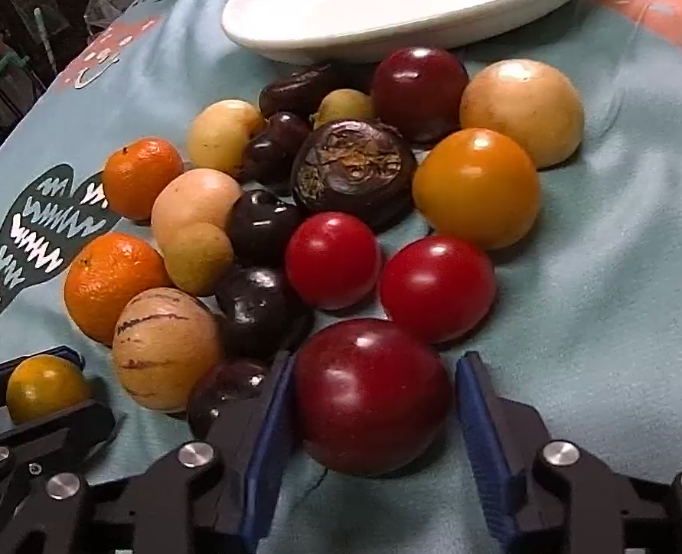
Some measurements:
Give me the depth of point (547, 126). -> ~0.140 m
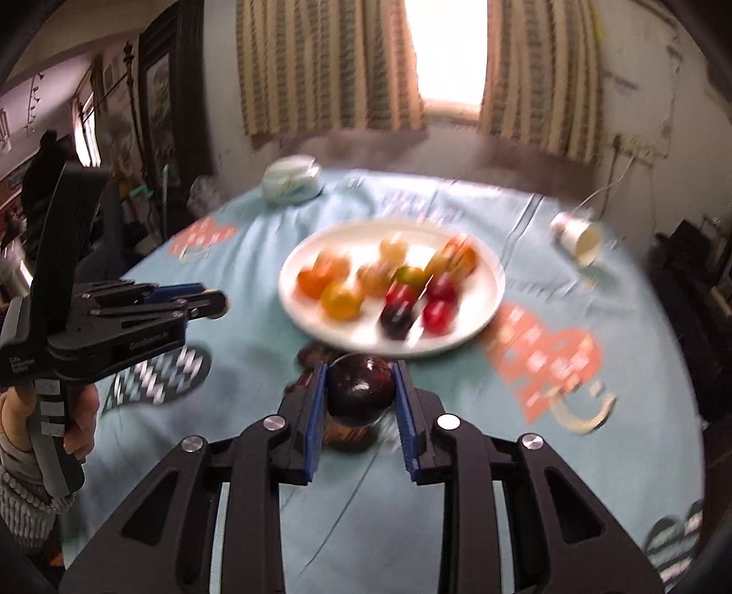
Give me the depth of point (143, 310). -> ~0.122 m
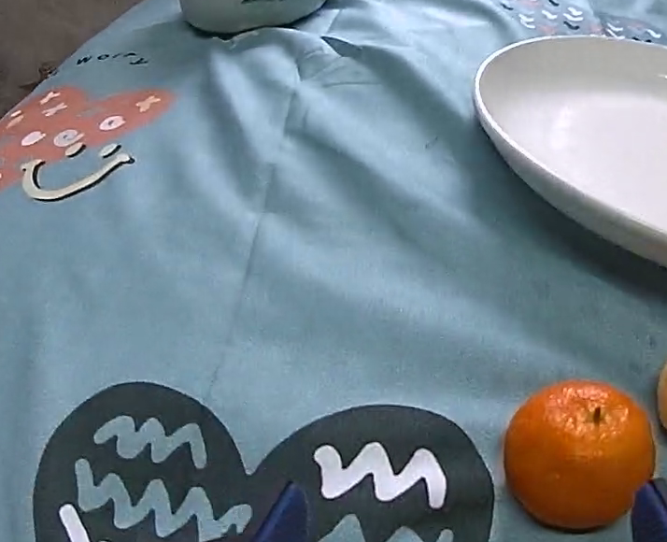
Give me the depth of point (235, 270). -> ~0.239 m
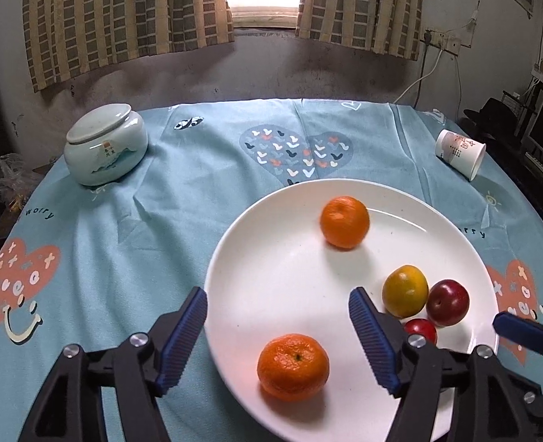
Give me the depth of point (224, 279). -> ~0.186 m
